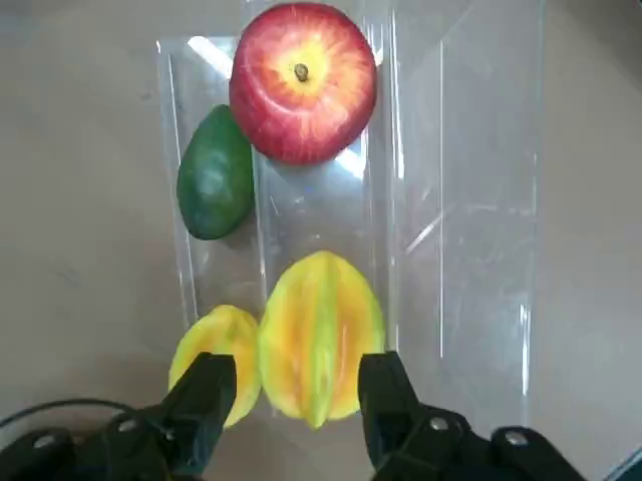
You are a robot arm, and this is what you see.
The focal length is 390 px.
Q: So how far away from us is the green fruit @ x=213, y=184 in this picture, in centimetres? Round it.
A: 26 cm.
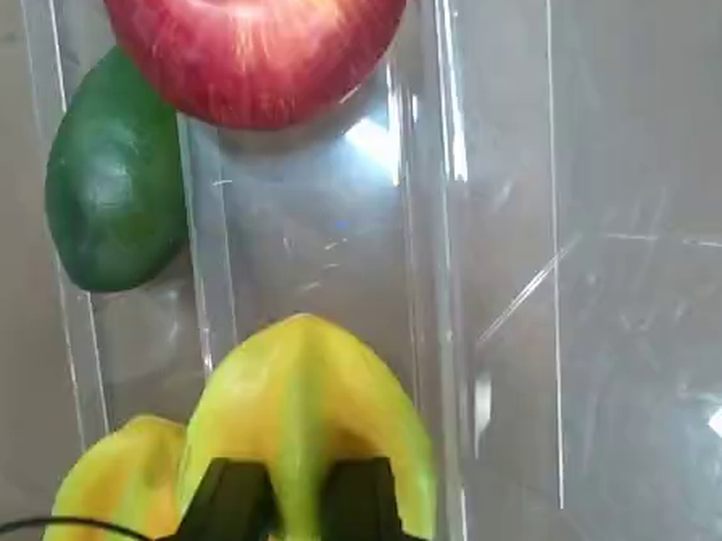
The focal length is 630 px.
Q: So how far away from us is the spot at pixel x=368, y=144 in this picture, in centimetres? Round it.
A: 30 cm.
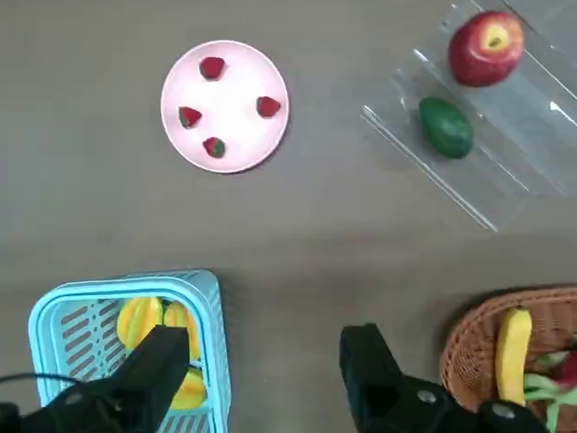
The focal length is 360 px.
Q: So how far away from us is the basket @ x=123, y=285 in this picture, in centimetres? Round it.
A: 43 cm.
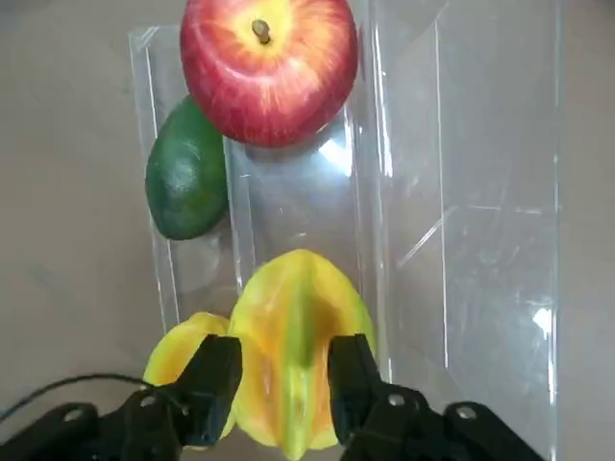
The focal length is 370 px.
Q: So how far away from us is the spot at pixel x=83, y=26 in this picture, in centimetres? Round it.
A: 30 cm.
